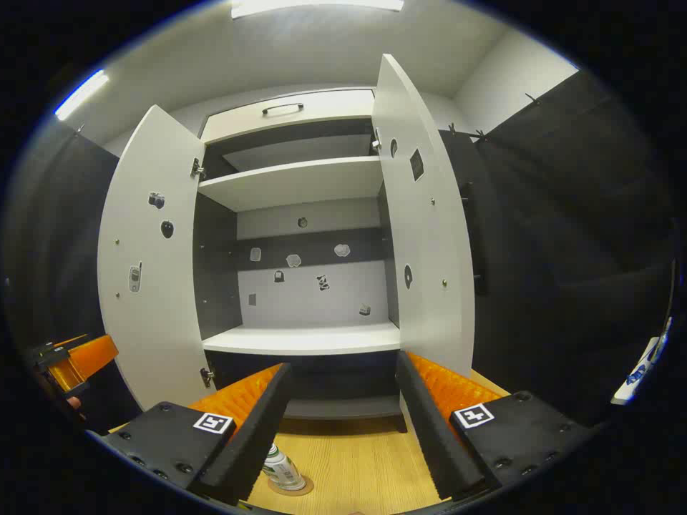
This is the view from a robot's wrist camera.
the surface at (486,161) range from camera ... 106 cm
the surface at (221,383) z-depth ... 48 cm
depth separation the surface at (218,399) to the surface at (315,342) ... 42 cm
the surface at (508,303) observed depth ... 92 cm
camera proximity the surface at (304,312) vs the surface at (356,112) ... The surface at (356,112)
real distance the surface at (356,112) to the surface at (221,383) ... 90 cm
